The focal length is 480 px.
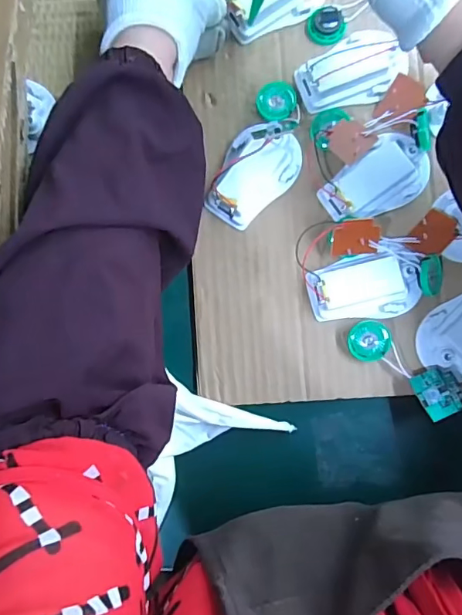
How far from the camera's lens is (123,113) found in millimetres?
262

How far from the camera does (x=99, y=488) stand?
0.198m

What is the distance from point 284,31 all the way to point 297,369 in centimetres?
25.5

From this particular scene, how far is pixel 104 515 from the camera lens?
0.630 ft

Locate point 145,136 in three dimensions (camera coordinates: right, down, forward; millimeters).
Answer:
(-47, -93, 269)

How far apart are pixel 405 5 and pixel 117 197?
0.165 metres

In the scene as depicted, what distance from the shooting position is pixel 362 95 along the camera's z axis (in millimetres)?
366

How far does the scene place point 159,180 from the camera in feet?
0.904

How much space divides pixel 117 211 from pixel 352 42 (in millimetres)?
240

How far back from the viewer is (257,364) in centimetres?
35.0

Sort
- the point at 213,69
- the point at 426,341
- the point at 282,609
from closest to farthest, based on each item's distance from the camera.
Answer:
the point at 282,609 < the point at 426,341 < the point at 213,69

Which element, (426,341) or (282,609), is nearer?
(282,609)

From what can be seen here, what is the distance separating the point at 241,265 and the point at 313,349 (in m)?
0.081

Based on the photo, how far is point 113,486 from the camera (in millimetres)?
206

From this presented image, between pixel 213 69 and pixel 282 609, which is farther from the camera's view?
pixel 213 69

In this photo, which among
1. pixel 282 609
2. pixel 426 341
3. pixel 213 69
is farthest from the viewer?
pixel 213 69

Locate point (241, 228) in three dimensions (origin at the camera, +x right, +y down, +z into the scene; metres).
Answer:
(0.008, -0.058, 0.361)

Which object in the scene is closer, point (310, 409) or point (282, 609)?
point (282, 609)

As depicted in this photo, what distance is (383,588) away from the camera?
7.53 inches

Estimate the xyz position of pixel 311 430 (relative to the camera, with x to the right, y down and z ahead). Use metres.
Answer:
(0.058, 0.089, 0.344)

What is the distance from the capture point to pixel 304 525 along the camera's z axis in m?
0.259

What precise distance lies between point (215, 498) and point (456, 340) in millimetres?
202

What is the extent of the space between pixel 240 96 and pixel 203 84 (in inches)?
1.18
